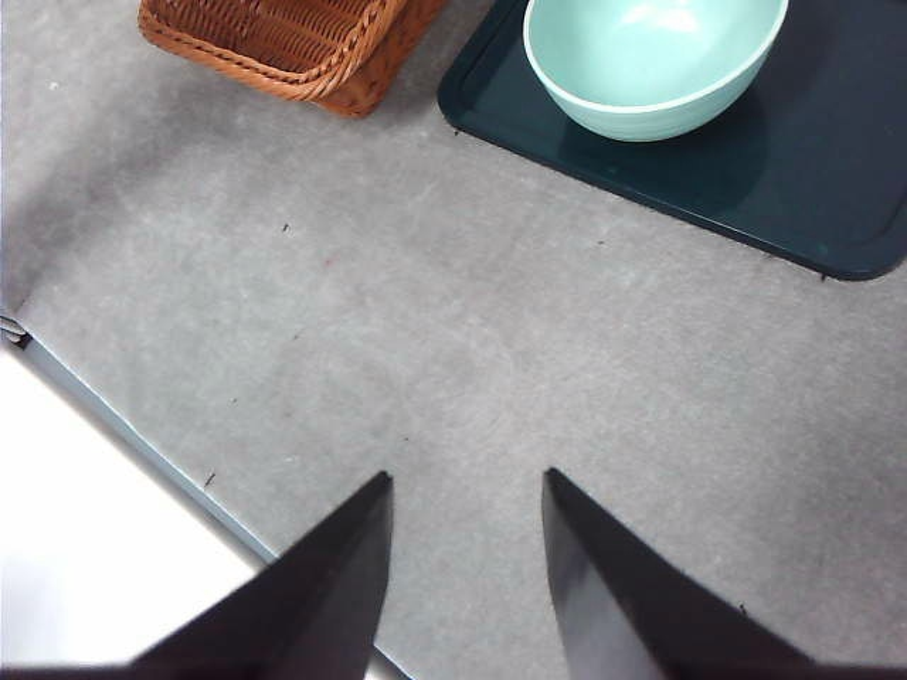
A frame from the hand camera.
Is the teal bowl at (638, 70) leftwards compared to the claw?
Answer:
No.
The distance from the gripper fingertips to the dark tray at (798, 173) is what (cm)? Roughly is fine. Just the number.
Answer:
27
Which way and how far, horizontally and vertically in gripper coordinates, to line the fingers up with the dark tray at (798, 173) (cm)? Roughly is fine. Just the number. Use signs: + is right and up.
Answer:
[16, 3]
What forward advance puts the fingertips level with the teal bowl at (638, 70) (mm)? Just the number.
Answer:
281
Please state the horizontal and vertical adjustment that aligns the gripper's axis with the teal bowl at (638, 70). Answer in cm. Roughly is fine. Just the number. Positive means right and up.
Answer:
[10, 8]
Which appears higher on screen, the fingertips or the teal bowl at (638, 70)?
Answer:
The teal bowl at (638, 70).
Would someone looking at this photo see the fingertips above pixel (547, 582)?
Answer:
Yes.
